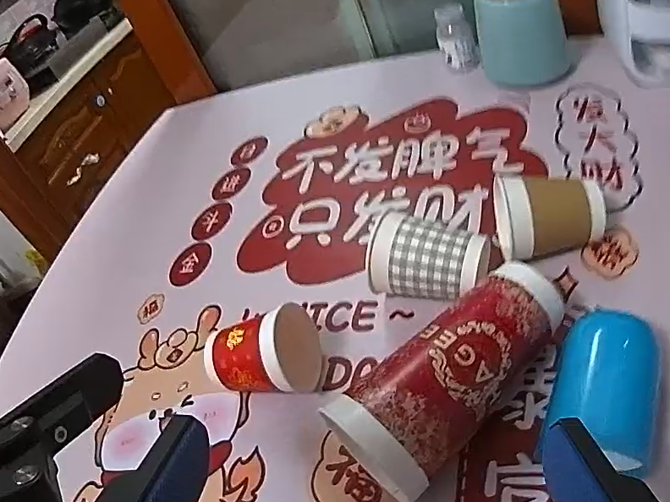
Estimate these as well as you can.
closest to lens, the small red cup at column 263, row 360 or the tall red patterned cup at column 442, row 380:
the tall red patterned cup
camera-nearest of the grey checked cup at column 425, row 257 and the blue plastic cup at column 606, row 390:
the blue plastic cup
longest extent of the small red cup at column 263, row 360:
96 millimeters
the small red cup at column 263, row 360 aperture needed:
62 millimeters
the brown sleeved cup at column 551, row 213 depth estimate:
390 millimeters
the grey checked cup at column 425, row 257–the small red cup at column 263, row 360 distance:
145 millimeters
